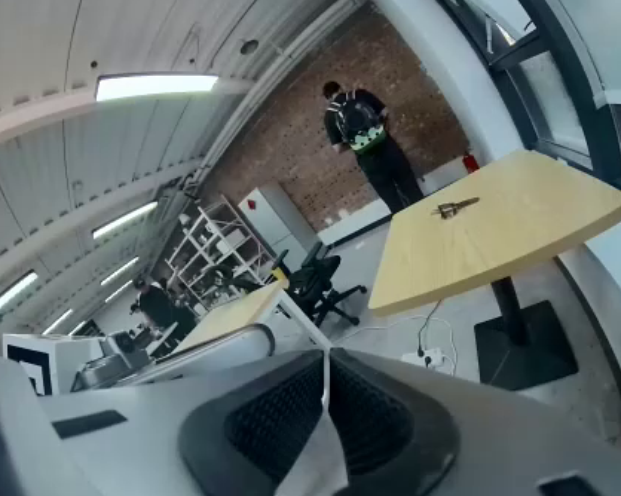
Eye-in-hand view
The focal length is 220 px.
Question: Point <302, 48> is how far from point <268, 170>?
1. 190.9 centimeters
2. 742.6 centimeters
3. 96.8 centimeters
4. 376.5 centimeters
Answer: 1

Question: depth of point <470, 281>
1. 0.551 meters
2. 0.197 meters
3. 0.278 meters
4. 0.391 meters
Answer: 4

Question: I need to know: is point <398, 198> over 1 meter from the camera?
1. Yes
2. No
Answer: 1

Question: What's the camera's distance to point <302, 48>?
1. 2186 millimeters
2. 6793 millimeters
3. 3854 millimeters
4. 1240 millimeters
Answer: 1

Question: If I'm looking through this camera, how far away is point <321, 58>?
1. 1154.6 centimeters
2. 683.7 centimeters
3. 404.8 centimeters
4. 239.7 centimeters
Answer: 4

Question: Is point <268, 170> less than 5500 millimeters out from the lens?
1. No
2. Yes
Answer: 2

